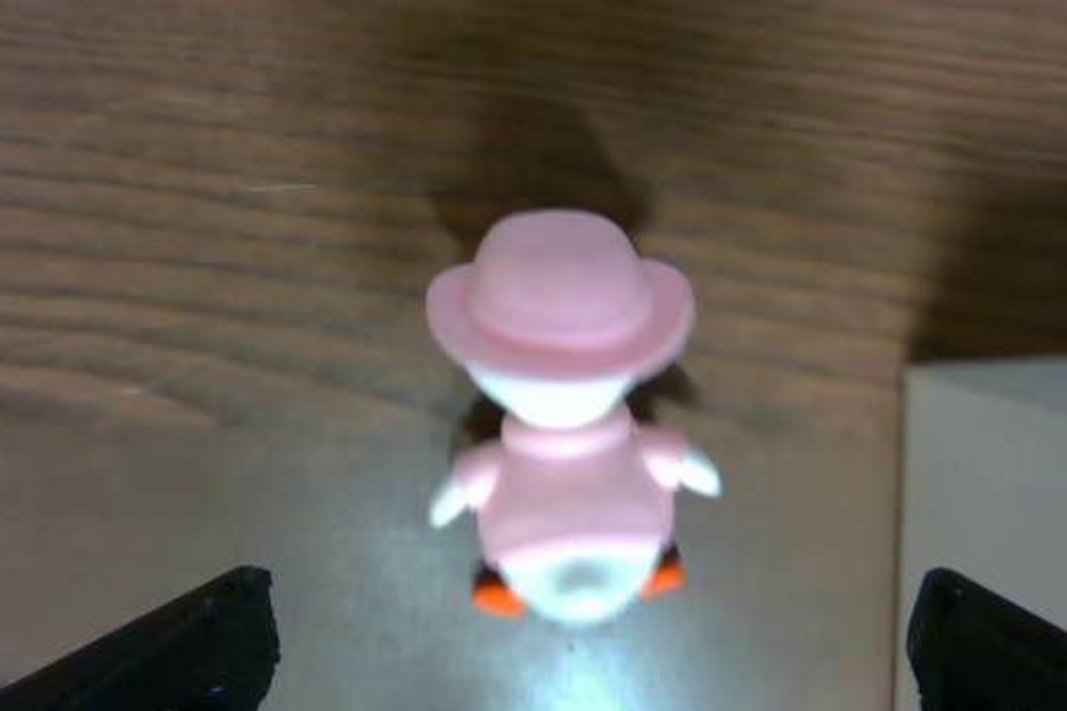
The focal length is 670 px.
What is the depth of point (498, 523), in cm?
17.2
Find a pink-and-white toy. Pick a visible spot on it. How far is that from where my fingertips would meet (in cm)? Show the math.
Where the fingertips would meet: at (577, 605), depth ≈ 9.5 cm
Pink-and-white toy: at (562, 316), depth ≈ 15.0 cm
Forward = object depth − fingertip depth = 15.0 − 9.5 = 5.5 cm
Right of the fingertips ≈ -0.4 cm
Down from the fingertips ≈ -4.6 cm
Straight-line distance = √(forward² + right² + down²) = √(5.5² + (-0.4)² + (-4.6)²) = 7.2 cm
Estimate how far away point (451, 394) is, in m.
0.201
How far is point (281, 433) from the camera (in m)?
0.197
